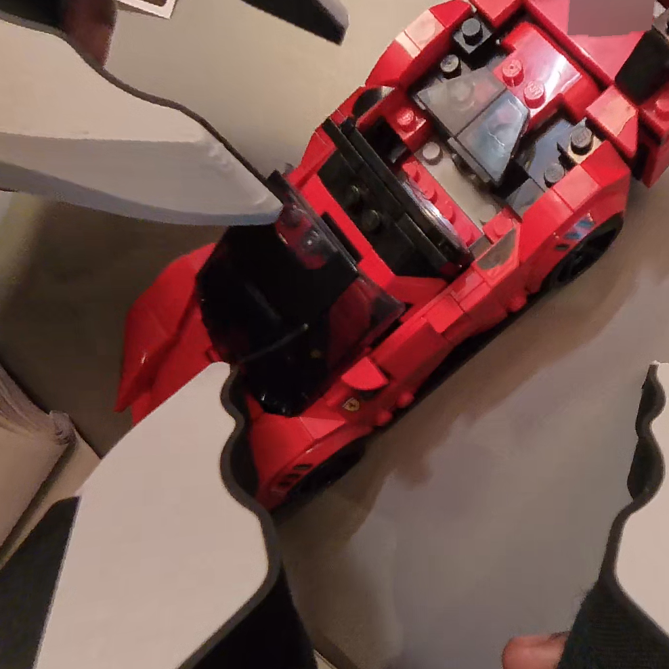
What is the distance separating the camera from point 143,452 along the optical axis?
100mm

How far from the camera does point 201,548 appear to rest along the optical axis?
0.258ft

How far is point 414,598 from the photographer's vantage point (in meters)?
0.144

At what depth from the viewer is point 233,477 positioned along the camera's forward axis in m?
0.096

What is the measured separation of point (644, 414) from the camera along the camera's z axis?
106 mm

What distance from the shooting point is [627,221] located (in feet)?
0.454

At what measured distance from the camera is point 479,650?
13.3 cm

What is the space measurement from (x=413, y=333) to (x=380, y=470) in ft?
0.160

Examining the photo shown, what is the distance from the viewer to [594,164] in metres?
0.114

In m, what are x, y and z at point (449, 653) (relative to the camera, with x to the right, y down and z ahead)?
(0.031, 0.088, 0.137)

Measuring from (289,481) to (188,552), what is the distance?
0.066 m

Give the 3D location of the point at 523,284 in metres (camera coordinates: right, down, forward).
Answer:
(0.048, -0.012, 0.132)

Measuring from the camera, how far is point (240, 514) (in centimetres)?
8.4

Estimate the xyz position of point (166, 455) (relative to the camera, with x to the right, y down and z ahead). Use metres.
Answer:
(-0.027, 0.021, 0.099)
